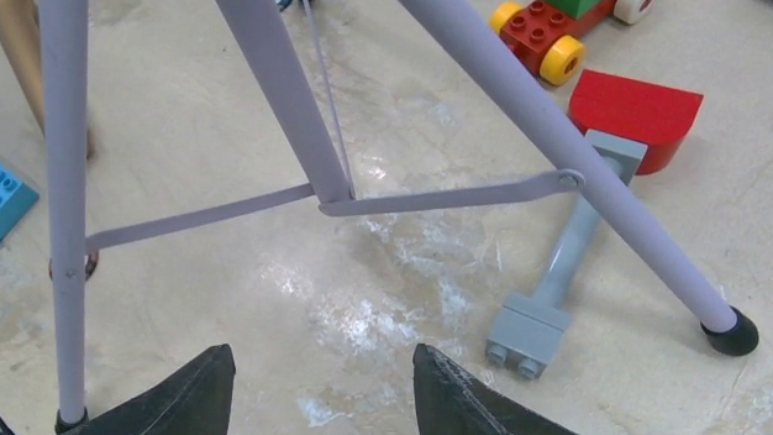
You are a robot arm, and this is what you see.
[request] If a grayscale depth render shows close things white and distant things black, which would be blacker, the red-headed toy hammer at (x=636, y=111) or the tripod legs at (x=64, y=200)?
[reply] the red-headed toy hammer
[request] When the red-headed toy hammer at (x=636, y=111) is spotted after the tripod legs at (x=64, y=200) during a straight side-to-side glance across the photo, toward which side, right or left, is the glance moving?
[reply] right
[request] Suppose the tripod legs at (x=64, y=200) is dragged straight away from the red-headed toy hammer at (x=636, y=111). Which way does it move in the camera's view, right or left?
[reply] left
